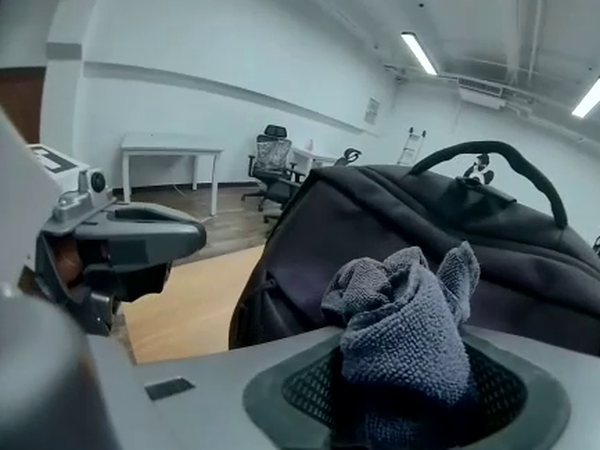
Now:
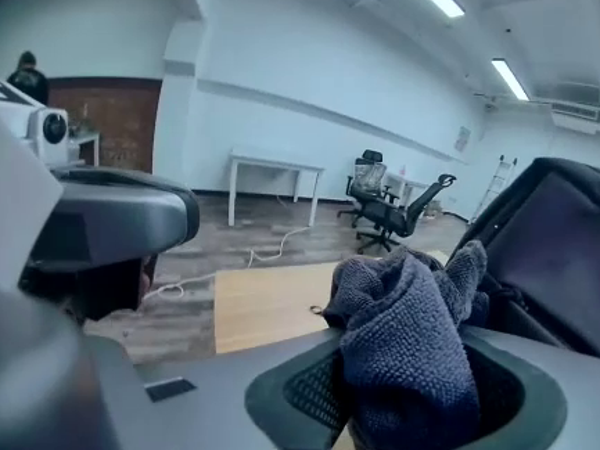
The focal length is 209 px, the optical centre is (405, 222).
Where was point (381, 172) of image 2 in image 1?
[286, 148]
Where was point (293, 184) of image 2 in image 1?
[190, 171]
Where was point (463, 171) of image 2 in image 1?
[372, 143]
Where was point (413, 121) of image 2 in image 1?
[319, 93]
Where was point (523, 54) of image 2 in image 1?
[434, 30]
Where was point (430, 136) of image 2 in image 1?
[337, 108]
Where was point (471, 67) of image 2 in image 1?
[381, 39]
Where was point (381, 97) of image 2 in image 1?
[285, 68]
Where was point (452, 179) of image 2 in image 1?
[357, 153]
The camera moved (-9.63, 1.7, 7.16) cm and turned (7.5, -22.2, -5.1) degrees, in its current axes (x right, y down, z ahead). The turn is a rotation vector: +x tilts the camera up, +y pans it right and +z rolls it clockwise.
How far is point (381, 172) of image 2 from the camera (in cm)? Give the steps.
Match in image 1: (286, 148)
Lens distortion: too large to triangulate
Depth ≈ 335.6 cm
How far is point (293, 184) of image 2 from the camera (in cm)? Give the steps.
Match in image 1: (190, 171)
Lens distortion: too large to triangulate
Depth ≈ 304.6 cm
